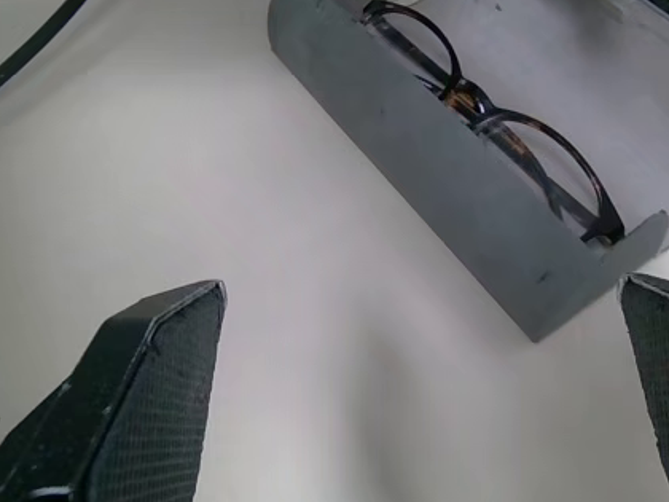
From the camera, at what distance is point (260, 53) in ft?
0.813

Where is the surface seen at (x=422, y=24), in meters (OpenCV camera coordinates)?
(0.037, -0.094, 0.260)

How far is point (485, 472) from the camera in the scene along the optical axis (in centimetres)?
15.9

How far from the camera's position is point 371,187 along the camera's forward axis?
0.215 m

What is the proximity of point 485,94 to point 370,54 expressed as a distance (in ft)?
0.189

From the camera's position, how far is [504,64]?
248 mm

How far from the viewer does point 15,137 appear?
8.37 inches

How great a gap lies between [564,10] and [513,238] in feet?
0.369

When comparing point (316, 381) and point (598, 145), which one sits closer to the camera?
point (316, 381)

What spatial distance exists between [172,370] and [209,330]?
0.67 inches

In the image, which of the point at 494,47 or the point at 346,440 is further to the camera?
the point at 494,47

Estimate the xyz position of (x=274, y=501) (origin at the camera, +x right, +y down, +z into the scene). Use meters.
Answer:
(-0.014, 0.061, 0.152)

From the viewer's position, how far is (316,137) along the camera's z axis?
0.227 metres

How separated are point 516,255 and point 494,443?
2.14 inches

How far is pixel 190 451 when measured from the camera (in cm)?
8.3

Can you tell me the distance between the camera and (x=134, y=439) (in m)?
0.066

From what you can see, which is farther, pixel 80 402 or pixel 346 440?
pixel 346 440

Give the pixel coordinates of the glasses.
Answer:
(497,134)
